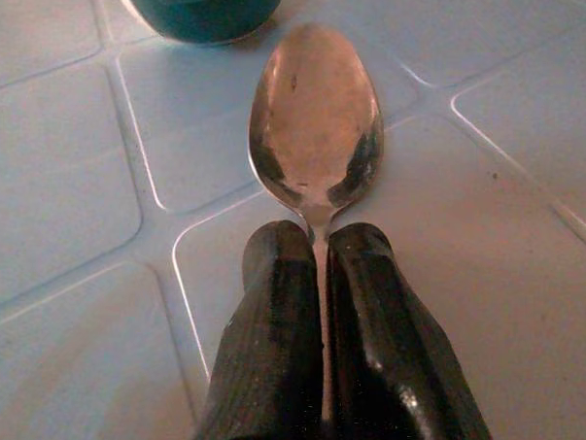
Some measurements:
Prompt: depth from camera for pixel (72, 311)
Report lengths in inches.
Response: Pixel (72, 311) appears at a camera distance of 4.0 in.

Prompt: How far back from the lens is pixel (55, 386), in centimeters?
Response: From where the picture was taken, pixel (55, 386) is about 9.1 cm away.

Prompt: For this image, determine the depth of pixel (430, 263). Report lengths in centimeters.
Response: The depth of pixel (430, 263) is 10.6 cm.

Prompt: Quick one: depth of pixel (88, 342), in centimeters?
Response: In this image, the depth of pixel (88, 342) is roughly 9.6 cm.

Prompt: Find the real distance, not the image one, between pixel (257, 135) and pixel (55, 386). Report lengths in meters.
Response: distance from pixel (257, 135) to pixel (55, 386) is roughly 0.094 m

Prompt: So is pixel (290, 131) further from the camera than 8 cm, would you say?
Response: Yes.

